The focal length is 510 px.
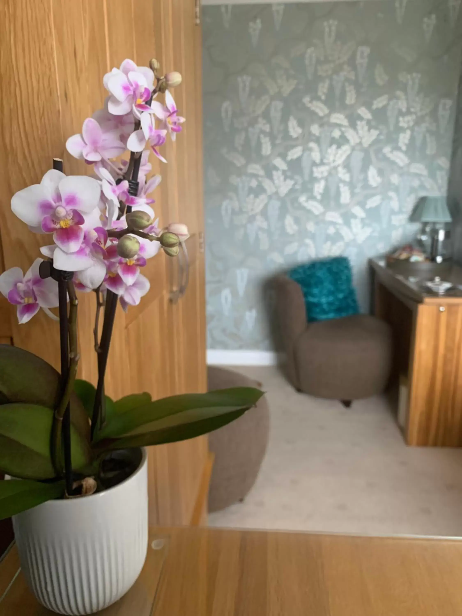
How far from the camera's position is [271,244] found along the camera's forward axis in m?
3.45

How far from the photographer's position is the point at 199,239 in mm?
1641

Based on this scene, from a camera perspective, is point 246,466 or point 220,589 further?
point 246,466

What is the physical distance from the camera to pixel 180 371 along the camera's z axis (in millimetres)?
1370

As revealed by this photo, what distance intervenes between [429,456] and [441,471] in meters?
0.13

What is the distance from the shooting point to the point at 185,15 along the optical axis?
1.28 metres

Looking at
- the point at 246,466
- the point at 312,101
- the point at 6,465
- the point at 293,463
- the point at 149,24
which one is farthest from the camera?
the point at 312,101

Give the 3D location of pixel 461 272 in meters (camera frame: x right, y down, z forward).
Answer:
(1.28, -0.20, 2.86)

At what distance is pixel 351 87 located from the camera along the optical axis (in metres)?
3.17

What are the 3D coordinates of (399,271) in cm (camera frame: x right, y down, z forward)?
(96, -21, 293)

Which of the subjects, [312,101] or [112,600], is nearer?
[112,600]

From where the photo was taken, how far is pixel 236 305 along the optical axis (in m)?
3.58

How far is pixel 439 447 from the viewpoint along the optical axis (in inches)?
99.0

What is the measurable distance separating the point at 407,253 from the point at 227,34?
1.74 metres

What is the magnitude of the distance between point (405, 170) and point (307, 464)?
77.8 inches

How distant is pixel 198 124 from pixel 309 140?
189cm

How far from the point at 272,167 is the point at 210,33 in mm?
887

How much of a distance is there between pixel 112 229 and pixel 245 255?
3056 millimetres

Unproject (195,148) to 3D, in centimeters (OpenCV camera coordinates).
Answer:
(-10, -47, 150)

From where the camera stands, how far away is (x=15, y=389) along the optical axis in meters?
0.48

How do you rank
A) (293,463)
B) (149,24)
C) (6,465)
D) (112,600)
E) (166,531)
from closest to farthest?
(6,465)
(112,600)
(166,531)
(149,24)
(293,463)

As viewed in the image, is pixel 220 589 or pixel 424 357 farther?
pixel 424 357

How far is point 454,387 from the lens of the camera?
2455mm
